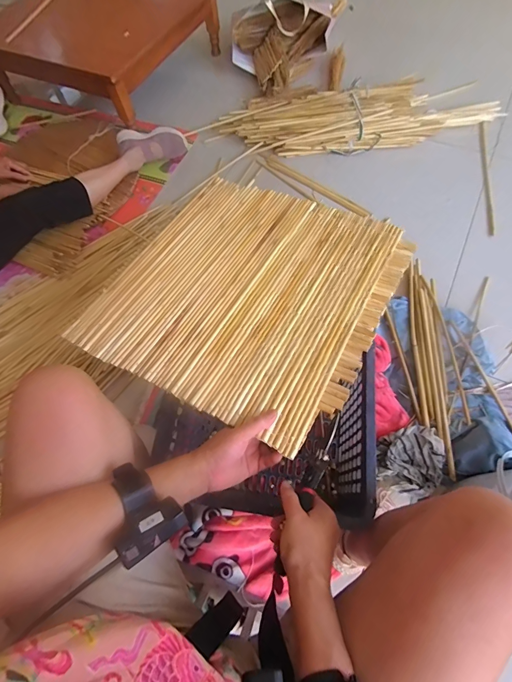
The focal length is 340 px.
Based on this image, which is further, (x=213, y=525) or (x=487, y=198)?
(x=487, y=198)

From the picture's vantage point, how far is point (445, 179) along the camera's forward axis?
110.9 centimetres

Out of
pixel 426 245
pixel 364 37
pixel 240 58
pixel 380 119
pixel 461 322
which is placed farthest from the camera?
pixel 364 37

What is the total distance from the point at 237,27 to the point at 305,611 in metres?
1.988

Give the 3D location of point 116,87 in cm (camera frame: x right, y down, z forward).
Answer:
(-46.4, -84.7, 112.9)

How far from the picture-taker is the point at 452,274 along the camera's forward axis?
0.960 meters

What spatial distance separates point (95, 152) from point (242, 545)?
1.414 meters

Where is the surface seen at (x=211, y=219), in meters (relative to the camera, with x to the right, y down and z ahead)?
(-0.091, -0.251, 0.701)

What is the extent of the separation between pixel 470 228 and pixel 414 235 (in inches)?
6.31

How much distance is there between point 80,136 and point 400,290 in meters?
1.278

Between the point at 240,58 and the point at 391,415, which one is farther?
the point at 240,58

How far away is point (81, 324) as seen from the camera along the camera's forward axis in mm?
589

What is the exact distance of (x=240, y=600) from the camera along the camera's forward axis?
669 mm

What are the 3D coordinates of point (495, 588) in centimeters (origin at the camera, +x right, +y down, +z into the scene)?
(19.7, 20.3, 27.9)

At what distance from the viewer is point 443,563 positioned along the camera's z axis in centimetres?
30.3

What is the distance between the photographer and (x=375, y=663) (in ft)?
1.013

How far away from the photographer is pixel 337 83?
1.351 m

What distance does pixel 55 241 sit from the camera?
3.446 feet

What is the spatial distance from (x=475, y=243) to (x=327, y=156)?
573mm

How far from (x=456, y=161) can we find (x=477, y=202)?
18.2 centimetres

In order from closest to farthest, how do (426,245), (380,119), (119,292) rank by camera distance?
1. (119,292)
2. (426,245)
3. (380,119)

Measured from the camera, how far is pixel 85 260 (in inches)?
41.37
